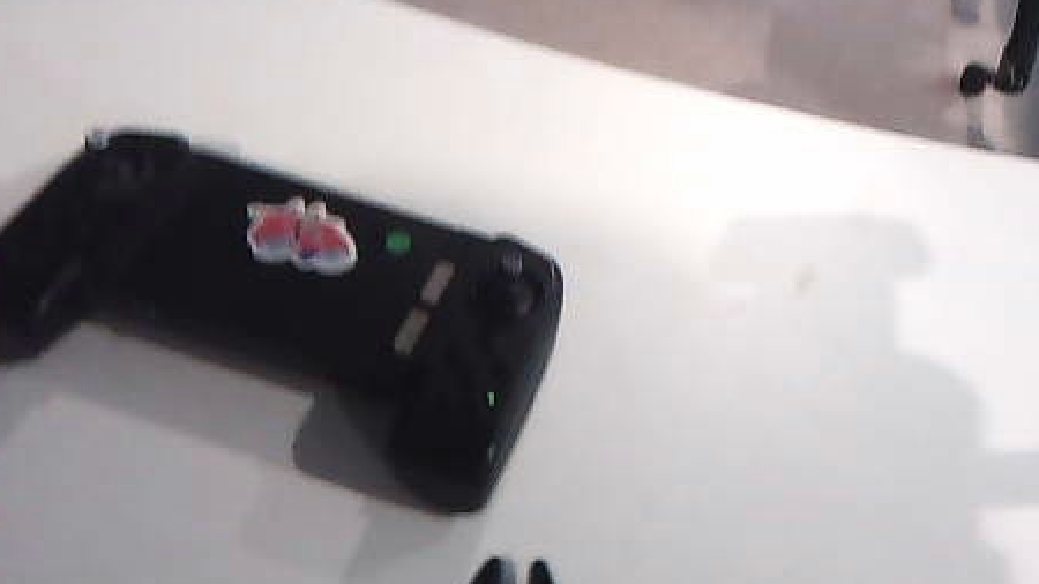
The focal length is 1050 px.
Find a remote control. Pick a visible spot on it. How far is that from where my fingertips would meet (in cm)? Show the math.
Where the fingertips would meet: at (513, 576), depth ≈ 9.6 cm
Remote control: at (153, 229), depth ≈ 42.0 cm
Forward = object depth - fingertip depth = 42.0 - 9.6 = 32.4 cm
Right of the fingertips ≈ -17.4 cm
Down from the fingertips ≈ -1.2 cm
Distance = √(forward² + right² + down²) = √(32.4² + (-17.4)² + (-1.2)²) = 36.8 cm
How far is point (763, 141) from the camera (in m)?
0.542
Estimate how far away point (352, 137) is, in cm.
51.2
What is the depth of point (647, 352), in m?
0.444
